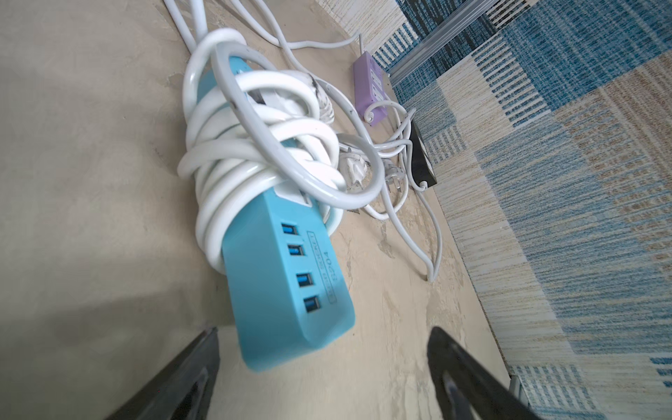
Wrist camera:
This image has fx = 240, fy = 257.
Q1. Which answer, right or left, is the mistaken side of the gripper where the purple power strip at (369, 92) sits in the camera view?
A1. left

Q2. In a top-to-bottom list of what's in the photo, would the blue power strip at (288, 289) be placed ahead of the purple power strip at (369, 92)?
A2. no

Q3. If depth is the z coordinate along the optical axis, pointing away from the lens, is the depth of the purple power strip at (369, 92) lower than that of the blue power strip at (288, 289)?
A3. no

